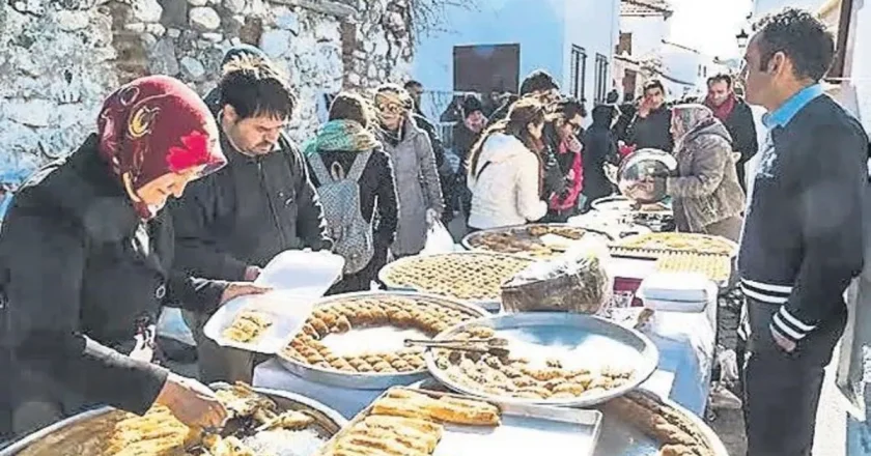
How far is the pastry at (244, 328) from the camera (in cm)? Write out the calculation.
Endpoints: (226, 326), (270, 326)
Physical size ≈ 10.0 cm
Size in pixels = 270 - 226 = 44 px
Focal length ≈ 840 px
Depth = focal length · physical size / size in pixels = 840 · 10.0 / 44 = 190.9 cm
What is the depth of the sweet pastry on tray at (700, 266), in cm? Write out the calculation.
Endpoints: (656, 261), (731, 270)
Physical size ≈ 28.4 cm
Size in pixels = √((731 - 656)² + (270 - 261)²) = 76 px
Depth = focal length · physical size / size in pixels = 840 · 28.4 / 76 = 313.9 cm
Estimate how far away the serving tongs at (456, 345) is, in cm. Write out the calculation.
Endpoints: (405, 339), (509, 350)
Physical size ≈ 23.1 cm
Size in pixels = √((509 - 405)² + (350 - 339)²) = 105 px
Depth = focal length · physical size / size in pixels = 840 · 23.1 / 105 = 184.8 cm
